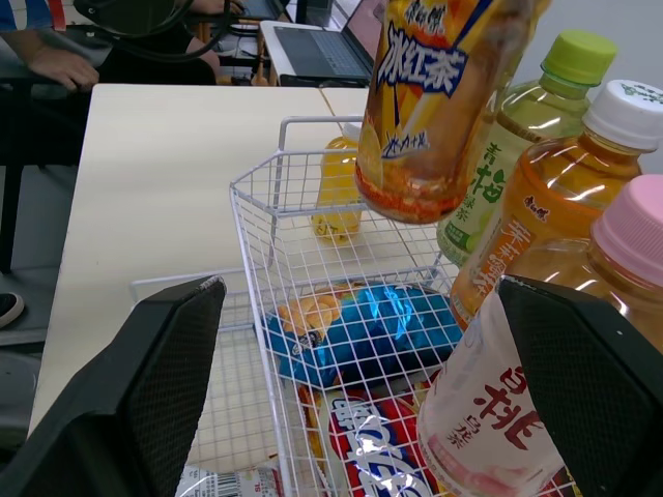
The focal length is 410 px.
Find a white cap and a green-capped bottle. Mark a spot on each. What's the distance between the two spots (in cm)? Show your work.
White cap: pixel (625, 114), depth ≈ 16.9 cm
Green-capped bottle: pixel (542, 109), depth ≈ 23.1 cm
Difference in the image plane ≈ 2.5 cm
Depth difference = 23.1 − 16.9 = 6.2 cm
Distance = √(difference in the image plane² + depth difference²) = √(2.5² + 6.2²) = 6.7 cm
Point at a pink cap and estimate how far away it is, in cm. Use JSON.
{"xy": [627, 232], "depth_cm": 11.0}
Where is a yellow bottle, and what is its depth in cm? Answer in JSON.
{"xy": [335, 228], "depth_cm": 49.5}
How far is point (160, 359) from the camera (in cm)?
6.5
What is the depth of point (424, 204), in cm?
20.4
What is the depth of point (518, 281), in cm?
9.8
